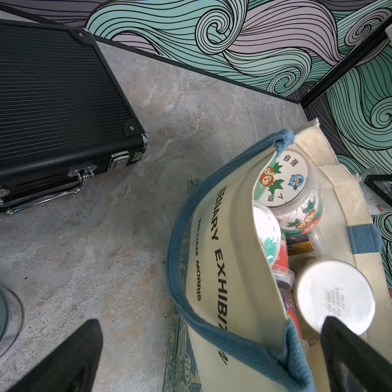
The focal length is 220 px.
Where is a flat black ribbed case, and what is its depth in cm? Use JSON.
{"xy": [3, 101], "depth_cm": 24.8}
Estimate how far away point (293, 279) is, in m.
0.280
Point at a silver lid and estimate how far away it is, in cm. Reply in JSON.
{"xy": [333, 298], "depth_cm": 26.2}
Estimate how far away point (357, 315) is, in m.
0.251
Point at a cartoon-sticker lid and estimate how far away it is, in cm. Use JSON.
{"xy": [287, 179], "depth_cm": 26.4}
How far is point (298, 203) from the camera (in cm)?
25.5
